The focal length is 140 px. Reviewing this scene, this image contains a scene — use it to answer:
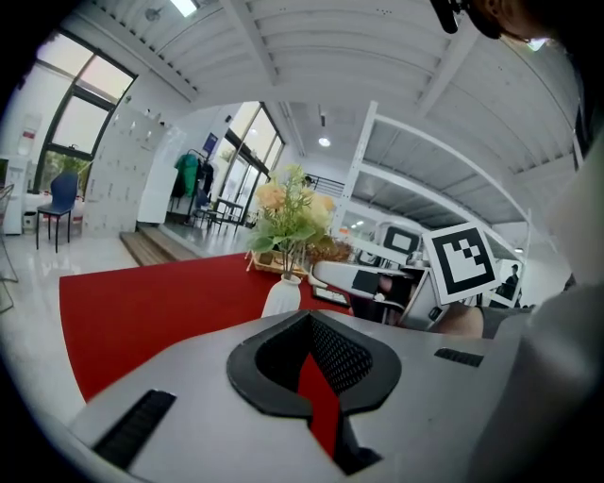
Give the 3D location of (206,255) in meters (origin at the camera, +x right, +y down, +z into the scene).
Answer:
(-1.393, 0.209, 1.772)

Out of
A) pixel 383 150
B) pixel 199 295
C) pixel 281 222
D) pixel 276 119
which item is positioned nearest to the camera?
pixel 281 222

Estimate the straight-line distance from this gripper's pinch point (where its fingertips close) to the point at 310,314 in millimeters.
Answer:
11

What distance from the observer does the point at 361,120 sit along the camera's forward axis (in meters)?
3.441

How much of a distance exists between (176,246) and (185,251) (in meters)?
0.183

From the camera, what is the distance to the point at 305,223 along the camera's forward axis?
0.206 metres

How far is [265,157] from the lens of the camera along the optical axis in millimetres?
4971

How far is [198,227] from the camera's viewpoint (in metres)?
2.730

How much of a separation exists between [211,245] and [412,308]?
2.657 m

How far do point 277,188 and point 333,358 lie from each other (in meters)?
0.188

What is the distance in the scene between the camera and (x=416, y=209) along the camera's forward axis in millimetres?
968

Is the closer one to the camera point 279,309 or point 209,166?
point 279,309

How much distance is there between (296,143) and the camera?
5.752 meters

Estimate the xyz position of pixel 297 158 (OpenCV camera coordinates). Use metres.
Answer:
(-0.334, -3.770, 5.973)

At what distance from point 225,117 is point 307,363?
14.043ft

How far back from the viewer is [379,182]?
0.793 metres

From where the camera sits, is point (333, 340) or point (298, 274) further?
point (298, 274)

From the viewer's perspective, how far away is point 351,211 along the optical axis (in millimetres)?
3941

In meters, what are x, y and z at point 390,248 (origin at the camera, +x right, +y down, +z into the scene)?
(0.539, 0.052, 0.825)

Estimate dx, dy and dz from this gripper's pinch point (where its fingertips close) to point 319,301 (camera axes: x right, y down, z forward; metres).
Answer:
(0.041, 0.155, 0.353)

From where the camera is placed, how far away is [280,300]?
22.9 centimetres

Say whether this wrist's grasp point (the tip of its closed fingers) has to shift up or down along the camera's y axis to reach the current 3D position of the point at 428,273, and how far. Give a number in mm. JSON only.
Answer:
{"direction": "up", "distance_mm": 26}

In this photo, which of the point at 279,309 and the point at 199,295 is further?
the point at 199,295

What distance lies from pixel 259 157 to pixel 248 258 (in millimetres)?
5319

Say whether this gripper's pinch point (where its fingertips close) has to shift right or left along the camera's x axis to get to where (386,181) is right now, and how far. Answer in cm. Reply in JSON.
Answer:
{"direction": "right", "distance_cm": 46.8}

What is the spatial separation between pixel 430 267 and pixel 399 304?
4.4cm

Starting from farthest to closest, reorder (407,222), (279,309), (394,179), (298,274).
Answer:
(407,222) > (394,179) > (298,274) > (279,309)
